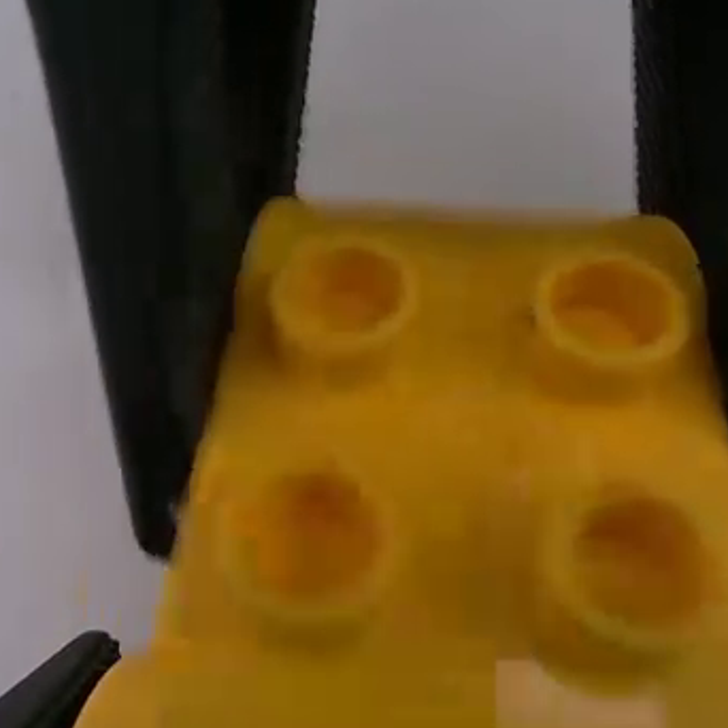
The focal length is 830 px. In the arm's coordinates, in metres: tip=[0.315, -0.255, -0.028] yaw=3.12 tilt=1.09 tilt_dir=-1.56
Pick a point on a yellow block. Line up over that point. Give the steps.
Yellow block: pixel (460, 641)
Spot straight below the gripper: (382, 675)
Gap right in the picture ~ 0.007 m
Gap up in the picture ~ -0.013 m, after correcting for the viewing angle (in raw pixels, the point is above the landing spot)
Picture right, in the arm's axes = (cos(yaw), sin(yaw)) = (cos(3.12), sin(3.12)) = (-1.000, 0.022)
Picture up, in the arm's axes = (-sin(yaw), cos(yaw)) = (-0.022, -1.000)
Move = gap right * picture right + gap up * picture up = 0.007 * (-1.000, 0.022) + (-0.013) * (-0.022, -1.000) = (-0.007, 0.013) m
Target = tip + move = (0.315, -0.255) + (-0.007, 0.013) = (0.308, -0.242) m
Distance to move = sqrt((-0.007)**2 + 0.013**2) = 0.015 m
Lined up already (within 0.02 m)? 0.015 < 0.02, so yes
